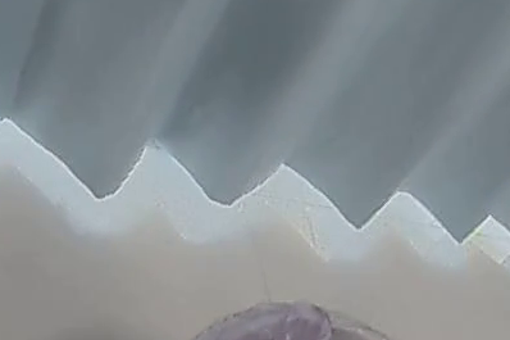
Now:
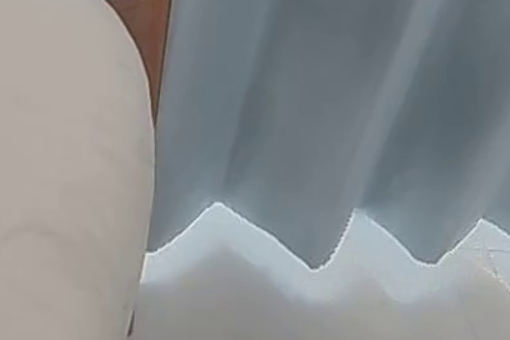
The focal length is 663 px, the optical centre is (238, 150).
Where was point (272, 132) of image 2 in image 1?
[67, 51]
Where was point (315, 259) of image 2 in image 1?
[103, 189]
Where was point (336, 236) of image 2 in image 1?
[127, 166]
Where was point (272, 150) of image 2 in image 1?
[63, 66]
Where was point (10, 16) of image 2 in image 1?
out of view
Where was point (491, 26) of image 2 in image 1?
out of view
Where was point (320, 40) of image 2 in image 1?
out of view
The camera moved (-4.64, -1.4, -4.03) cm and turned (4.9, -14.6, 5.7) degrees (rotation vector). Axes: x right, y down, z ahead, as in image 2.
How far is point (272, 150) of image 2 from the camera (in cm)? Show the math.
Same point in image 1: (63, 66)
Lens distortion: small
Corrected for the turn = (63, 66) rotated by (-4.9, 14.6, -5.7) degrees = (232, 134)
Disparity in x = 232 − 272 = -40 px
Pixels from centre = 232 − 238 = -6 px
Depth = (focal length × move right − pixels from centre × move ahead) ÷ disparity = (663 × (-4.64) − (-6) × (-4.03)) ÷ (-40) = (-3076.32 − 24.18) ÷ (-40) = -3100.5 ÷ (-40) = 77.5 cm
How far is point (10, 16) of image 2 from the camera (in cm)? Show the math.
Same point in image 1: out of view, so can't triangulate
Estimated depth ≈ 29.8 cm
